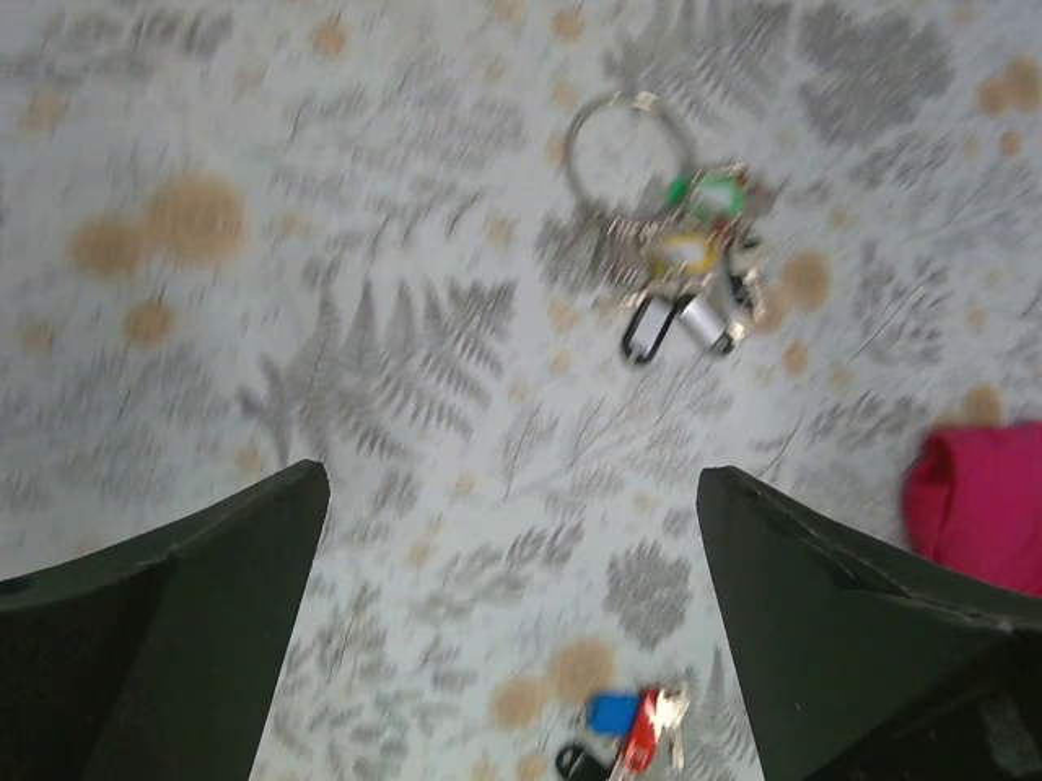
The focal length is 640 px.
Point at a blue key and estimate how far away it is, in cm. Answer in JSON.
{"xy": [609, 711], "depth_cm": 35.7}
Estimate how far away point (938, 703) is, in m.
0.065
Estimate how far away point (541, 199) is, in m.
0.363
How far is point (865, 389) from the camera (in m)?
0.432
